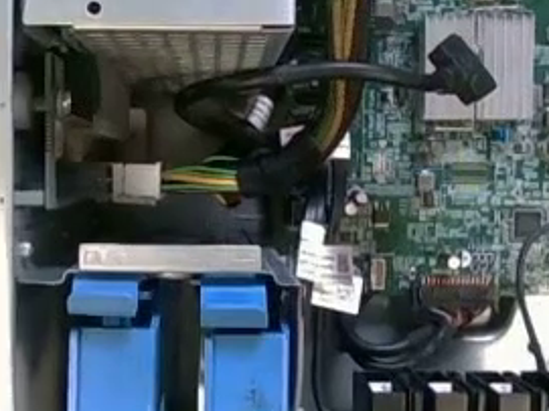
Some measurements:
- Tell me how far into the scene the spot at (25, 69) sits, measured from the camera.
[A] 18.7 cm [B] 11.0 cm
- [A] 18.7 cm
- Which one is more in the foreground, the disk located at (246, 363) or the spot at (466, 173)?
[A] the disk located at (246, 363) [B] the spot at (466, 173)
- [A] the disk located at (246, 363)
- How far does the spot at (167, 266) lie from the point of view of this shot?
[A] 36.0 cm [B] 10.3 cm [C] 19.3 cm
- [C] 19.3 cm
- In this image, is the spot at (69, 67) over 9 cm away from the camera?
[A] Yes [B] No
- [A] Yes
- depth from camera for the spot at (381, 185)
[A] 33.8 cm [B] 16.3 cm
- [A] 33.8 cm
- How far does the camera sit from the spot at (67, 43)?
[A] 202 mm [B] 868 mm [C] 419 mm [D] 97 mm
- [A] 202 mm
